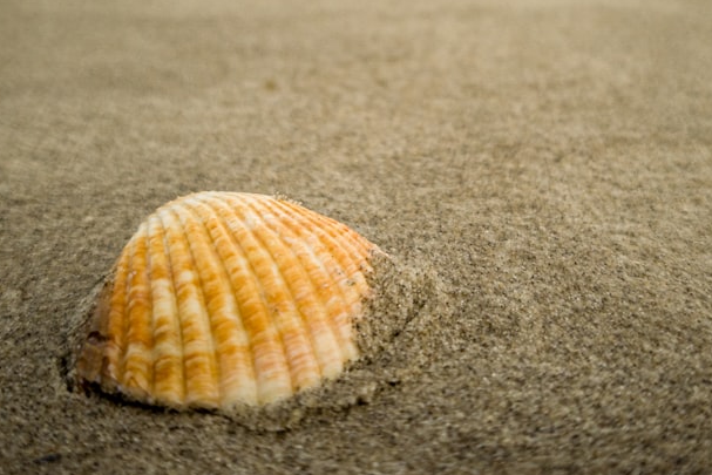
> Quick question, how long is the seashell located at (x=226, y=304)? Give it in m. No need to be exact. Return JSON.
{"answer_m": 0.04}
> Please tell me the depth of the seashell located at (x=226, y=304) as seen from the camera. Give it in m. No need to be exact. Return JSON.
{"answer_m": 0.09}
